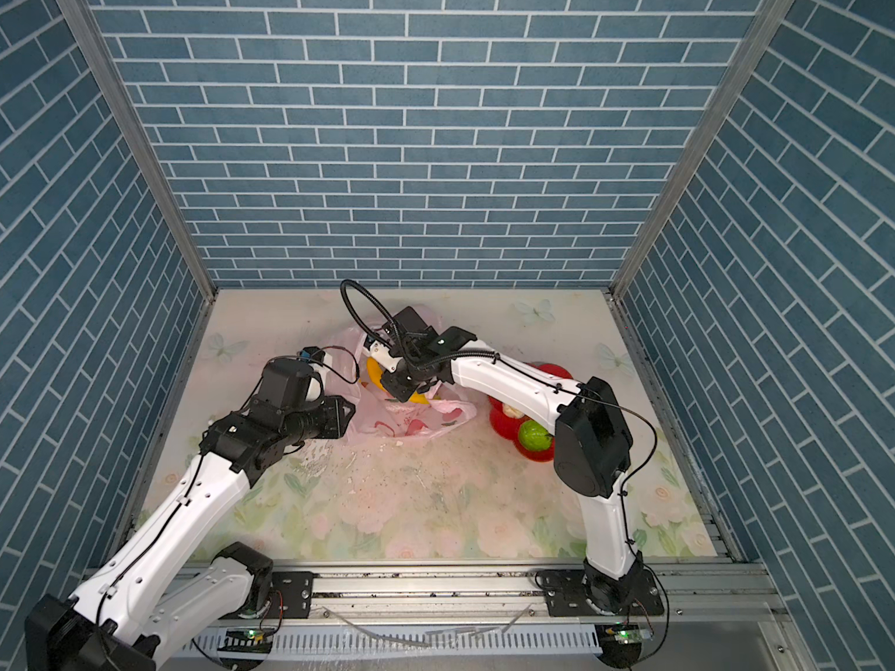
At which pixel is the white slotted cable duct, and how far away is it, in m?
(288, 641), 0.714 m
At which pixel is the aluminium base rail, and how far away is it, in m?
(694, 594), 0.772 m
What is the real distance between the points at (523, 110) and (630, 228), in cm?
45.7
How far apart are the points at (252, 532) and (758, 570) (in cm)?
94.5
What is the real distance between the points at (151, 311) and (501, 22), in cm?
92.9
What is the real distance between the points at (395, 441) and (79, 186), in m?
0.770
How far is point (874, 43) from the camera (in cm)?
60.1
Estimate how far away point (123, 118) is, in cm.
86.7
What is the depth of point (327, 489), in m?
0.878
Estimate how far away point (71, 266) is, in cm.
74.3
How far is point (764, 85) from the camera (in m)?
0.783
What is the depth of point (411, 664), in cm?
69.3
